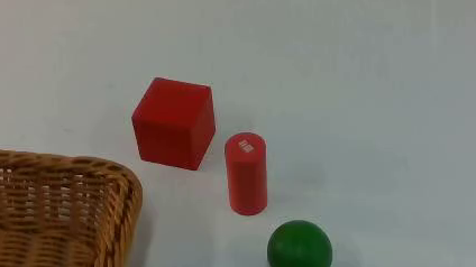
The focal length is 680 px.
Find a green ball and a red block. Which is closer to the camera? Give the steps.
Green ball: at (298, 248), depth: about 44.4 cm
Red block: at (173, 119), depth: about 51.1 cm
Compare the depths: 44.4 < 51.1
Closer to the camera: green ball
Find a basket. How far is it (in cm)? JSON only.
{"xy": [10, 240], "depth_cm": 48.7}
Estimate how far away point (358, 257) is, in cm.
48.0
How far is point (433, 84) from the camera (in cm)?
59.8
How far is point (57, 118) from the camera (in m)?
0.587
